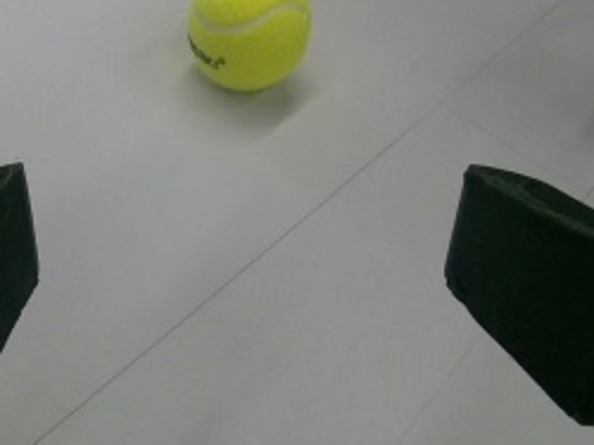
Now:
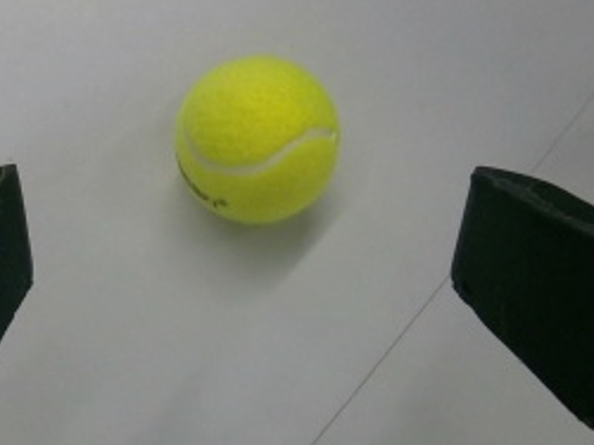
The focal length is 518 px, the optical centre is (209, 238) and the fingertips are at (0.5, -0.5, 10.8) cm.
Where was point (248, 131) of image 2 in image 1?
out of view
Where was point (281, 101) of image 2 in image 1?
out of view
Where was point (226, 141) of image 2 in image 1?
[226, 6]
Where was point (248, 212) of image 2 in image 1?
[241, 71]
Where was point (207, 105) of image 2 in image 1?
out of view
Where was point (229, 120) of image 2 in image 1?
out of view
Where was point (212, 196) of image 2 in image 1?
[214, 57]
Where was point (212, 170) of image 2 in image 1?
[214, 32]
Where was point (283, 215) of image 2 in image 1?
[270, 80]
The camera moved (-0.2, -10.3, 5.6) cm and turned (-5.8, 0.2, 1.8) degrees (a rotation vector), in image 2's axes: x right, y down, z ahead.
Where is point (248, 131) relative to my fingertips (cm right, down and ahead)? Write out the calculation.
Match in image 1: out of view, so can't triangulate
Estimated depth ≈ 18.0 cm
Right of the camera = (x - centre x) × depth / focal length = (248 - 209) × 18.0 / 518 = 1.4 cm
Down from the camera = (y - centre y) × depth / focal length = (131 - 238) × 18.0 / 518 = -3.7 cm
From the fingertips = (right, down, depth) - fingertips = (1.4, -3.7, 18.0) - (0.5, -0.5, 10.8) = (0.9, -3.2, 7.2) cm
Is that point where the fingertips would close? no
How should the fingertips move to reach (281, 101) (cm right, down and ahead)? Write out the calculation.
Match in image 1: out of view, so can't triangulate
Estimated depth ≈ 18.2 cm
Right of the camera = (x - centre x) × depth / focal length = (281 - 209) × 18.2 / 518 = 2.5 cm
Down from the camera = (y - centre y) × depth / focal length = (101 - 238) × 18.2 / 518 = -4.8 cm
From the fingertips = (right, down, depth) - fingertips = (2.5, -4.8, 18.2) - (0.5, -0.5, 10.8) = (2.0, -4.3, 7.4) cm
Is that point where the fingertips would close? no
